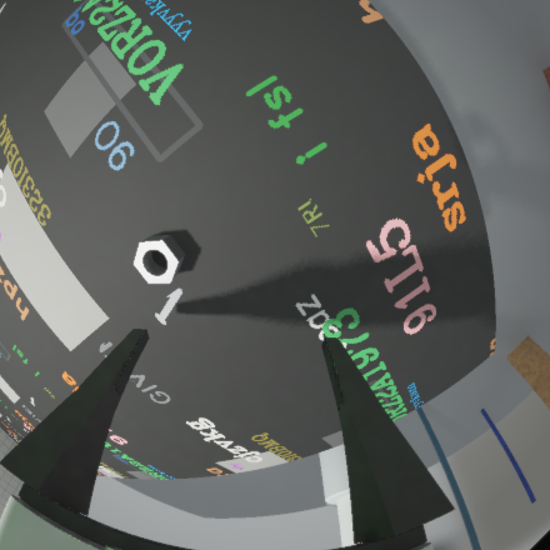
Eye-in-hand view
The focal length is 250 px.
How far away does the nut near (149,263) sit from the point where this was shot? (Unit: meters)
0.104 m
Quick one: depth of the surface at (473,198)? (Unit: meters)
0.100 m
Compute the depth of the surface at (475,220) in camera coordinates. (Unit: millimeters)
105 mm
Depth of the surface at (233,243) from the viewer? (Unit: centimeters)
10.6 cm
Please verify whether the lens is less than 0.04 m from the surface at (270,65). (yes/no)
no
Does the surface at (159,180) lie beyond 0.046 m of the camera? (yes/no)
yes
